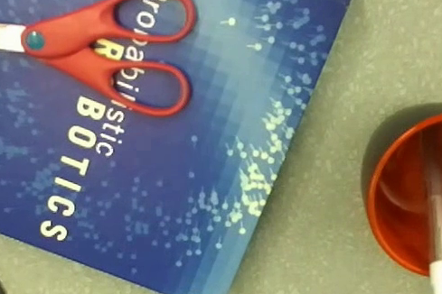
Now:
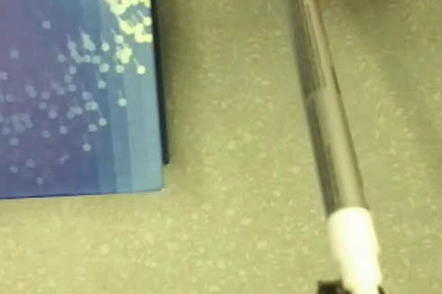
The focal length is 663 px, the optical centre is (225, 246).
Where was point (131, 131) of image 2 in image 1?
[215, 266]
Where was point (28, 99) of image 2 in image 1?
[154, 215]
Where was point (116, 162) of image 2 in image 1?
[194, 282]
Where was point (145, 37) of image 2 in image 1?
[256, 212]
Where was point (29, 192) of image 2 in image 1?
[123, 275]
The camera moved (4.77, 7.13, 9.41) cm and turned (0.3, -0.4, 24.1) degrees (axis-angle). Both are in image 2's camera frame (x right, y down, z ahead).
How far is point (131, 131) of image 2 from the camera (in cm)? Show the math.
In image 1: (215, 266)
Lens distortion: small
With the camera's turn undone = (215, 266) rotated by (-0.3, 0.4, -24.1) degrees = (229, 271)
Parallax in y = 271 - 131 = 140 px
Pixels from centre = 271 - 246 = 25 px
Depth = (focal length · move down - pixels from centre · move ahead) / parallax = (663 · 7.13 - 25 · 9.41) / 140 = (4727.19 - 235.25) / 140 = 4491.94 / 140 = 32.1 cm
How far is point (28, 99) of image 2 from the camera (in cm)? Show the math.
In image 1: (154, 215)
Lens distortion: small
With the camera's turn undone = (154, 215) rotated by (-0.3, 0.4, -24.1) degrees = (153, 249)
Parallax in y = 249 - 99 = 150 px
Pixels from centre = 249 - 246 = 3 px
Depth = (focal length · move down - pixels from centre · move ahead) / parallax = (663 · 7.13 - 3 · 9.41) / 150 = (4727.19 - 28.23) / 150 = 4698.96 / 150 = 31.3 cm
